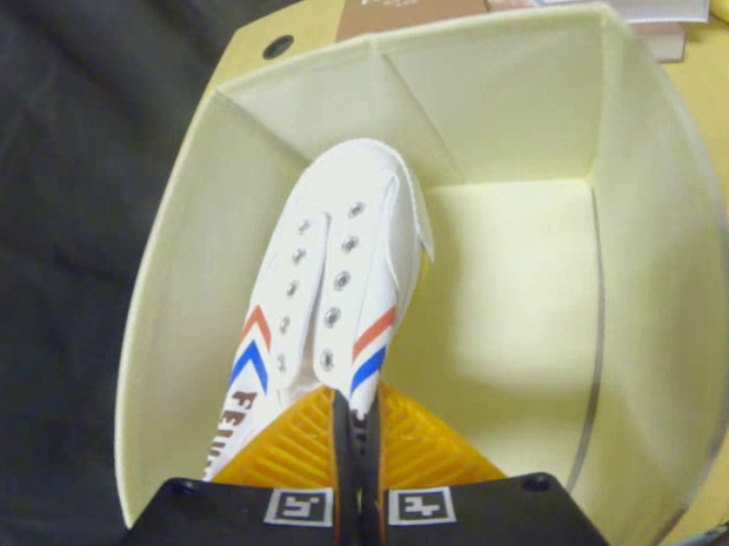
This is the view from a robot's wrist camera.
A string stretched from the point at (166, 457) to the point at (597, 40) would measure 0.30 m.
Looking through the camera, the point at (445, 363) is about 0.26 m away.
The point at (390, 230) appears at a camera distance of 0.14 m.
